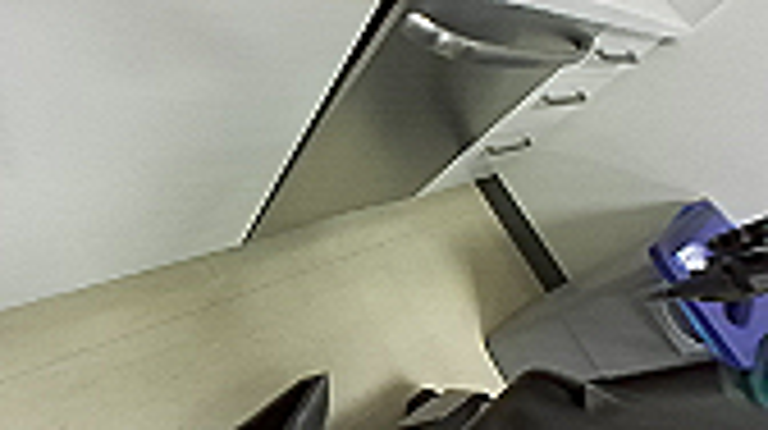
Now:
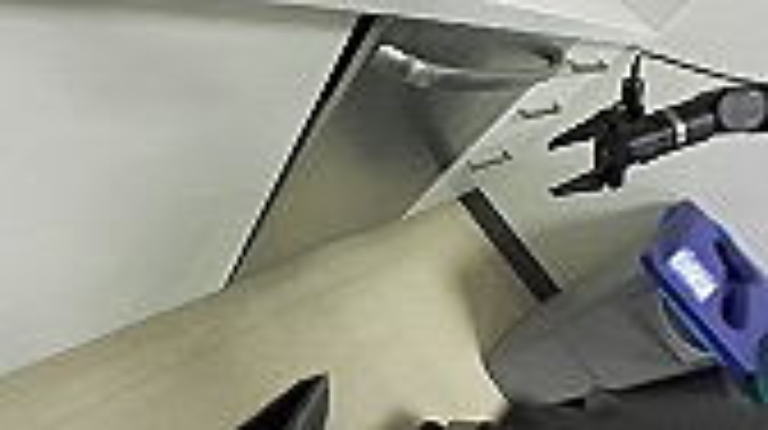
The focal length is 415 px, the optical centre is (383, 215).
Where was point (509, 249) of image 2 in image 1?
[522, 237]
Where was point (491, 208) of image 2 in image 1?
[508, 196]
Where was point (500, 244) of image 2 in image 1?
[513, 232]
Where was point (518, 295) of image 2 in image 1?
[525, 281]
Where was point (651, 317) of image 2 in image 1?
[653, 308]
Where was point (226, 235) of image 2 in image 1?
[247, 189]
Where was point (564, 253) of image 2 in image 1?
[576, 245]
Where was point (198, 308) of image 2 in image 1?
[217, 262]
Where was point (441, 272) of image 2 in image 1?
[451, 252]
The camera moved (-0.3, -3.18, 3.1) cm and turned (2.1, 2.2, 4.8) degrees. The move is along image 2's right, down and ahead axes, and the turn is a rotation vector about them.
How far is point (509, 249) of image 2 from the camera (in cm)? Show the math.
Same point in image 1: (522, 237)
Lens distortion: small
With the camera's turn undone = (522, 237) rotated by (-2.1, -2.2, -4.8) degrees = (507, 241)
Parallax in y = 241 - 249 = -8 px, too small to triangulate
Depth by eye ≈ 170.0 cm
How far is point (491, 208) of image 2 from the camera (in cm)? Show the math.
Same point in image 1: (508, 196)
Lens distortion: small
With the camera's turn undone = (508, 196) rotated by (-2.1, -2.2, -4.8) degrees = (489, 202)
Parallax in y = 202 - 208 = -6 px, too small to triangulate
Depth by eye ≈ 171.3 cm
